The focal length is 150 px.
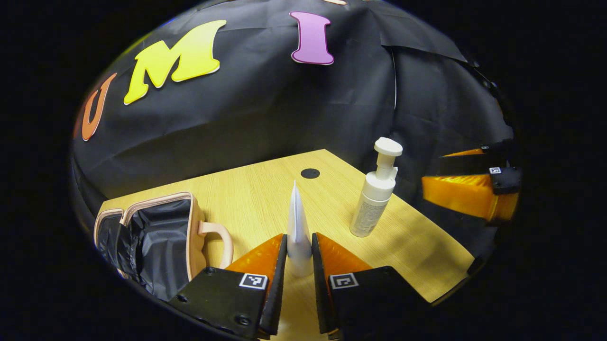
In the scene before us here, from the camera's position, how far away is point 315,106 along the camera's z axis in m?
0.444

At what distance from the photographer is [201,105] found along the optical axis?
0.293m

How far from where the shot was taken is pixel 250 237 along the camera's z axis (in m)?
0.239

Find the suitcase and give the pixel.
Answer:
[157,232]

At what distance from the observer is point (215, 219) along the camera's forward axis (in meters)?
0.270

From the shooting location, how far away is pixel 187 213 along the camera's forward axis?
22.8 cm

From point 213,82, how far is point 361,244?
0.528m

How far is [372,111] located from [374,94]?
8.2cm

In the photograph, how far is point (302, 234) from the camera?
11.2 centimetres

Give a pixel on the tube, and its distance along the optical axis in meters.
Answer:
(298,222), 0.113 meters

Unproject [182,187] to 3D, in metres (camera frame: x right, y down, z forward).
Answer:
(-0.362, 0.052, 0.347)

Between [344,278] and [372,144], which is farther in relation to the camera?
[372,144]

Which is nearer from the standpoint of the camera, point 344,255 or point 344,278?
point 344,278

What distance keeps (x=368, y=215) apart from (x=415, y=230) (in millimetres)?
150

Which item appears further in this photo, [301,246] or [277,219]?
[277,219]

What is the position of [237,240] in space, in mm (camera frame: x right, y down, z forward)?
(-120, 143, 231)

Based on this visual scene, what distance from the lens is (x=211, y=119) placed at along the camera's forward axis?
32.6 centimetres

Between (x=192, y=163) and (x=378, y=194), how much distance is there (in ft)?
1.551

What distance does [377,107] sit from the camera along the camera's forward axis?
48.6 centimetres
